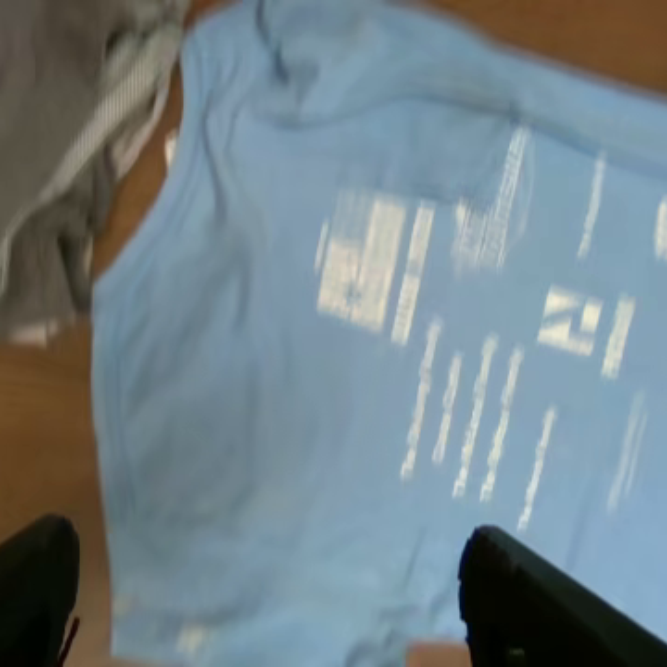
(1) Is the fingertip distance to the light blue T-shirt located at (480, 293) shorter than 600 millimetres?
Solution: yes
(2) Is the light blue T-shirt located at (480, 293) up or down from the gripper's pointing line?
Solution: down
